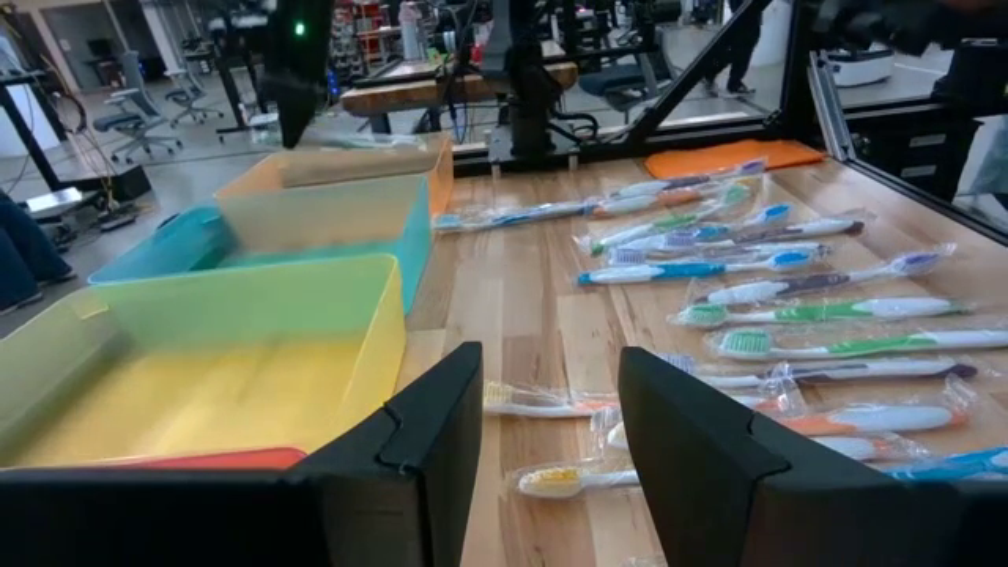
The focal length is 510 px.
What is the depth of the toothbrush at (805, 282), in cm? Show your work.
Real size ≈ 20.7 cm
Endpoints: (699, 300), (939, 260)
Apparent size = sqrt((939 - 699)^2 + (300 - 260)^2) = 243 px
Depth = focal length * real size / apparent size = 510 * 20.7 / 243 = 43.4 cm
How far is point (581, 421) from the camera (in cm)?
32.3
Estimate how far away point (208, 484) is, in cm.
3.5
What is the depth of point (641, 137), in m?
0.771
